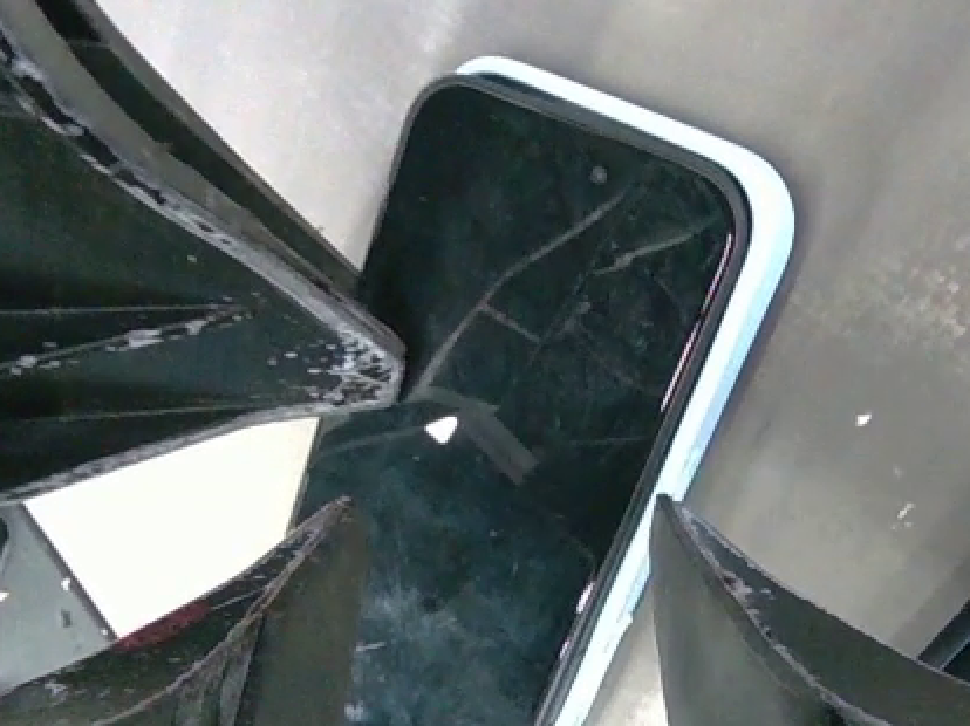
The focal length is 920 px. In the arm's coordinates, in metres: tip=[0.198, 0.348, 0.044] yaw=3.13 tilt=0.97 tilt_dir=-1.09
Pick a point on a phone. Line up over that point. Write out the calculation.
Phone: at (511, 411)
Going straight down, the gripper lands at: (567, 504)
Gap right in the image ~ -0.011 m
Gap up in the image ~ 0.017 m
Image right, in the arm's axes = (cos(yaw), sin(yaw)) = (cos(3.13), sin(3.13)) = (-1.000, 0.012)
Image up, in the arm's axes = (-sin(yaw), cos(yaw)) = (-0.012, -1.000)
Move = gap right * image right + gap up * image up = -0.011 * (-1.000, 0.012) + 0.017 * (-0.012, -1.000) = (0.011, -0.017) m
Target = tip + move = (0.198, 0.348) + (0.011, -0.017) = (0.209, 0.331) m
Length of the move = sqrt(0.011**2 + (-0.017)**2) = 0.02025 m
Lined up before moving (within 0.02 m)? 0.02025 >= 0.02, so no
